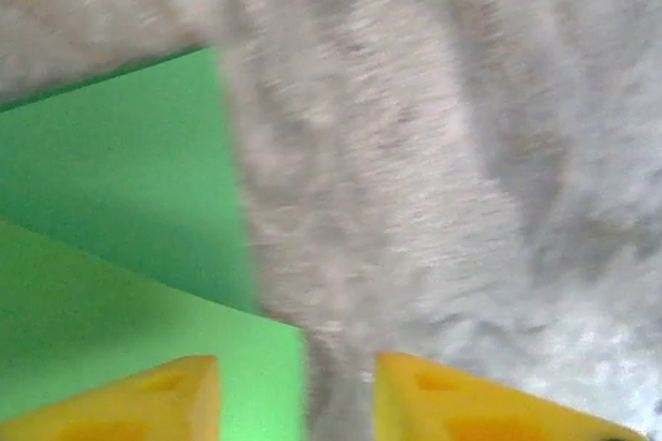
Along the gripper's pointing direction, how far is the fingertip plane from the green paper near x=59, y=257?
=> 0.011 metres.
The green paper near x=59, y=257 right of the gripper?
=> Nope.
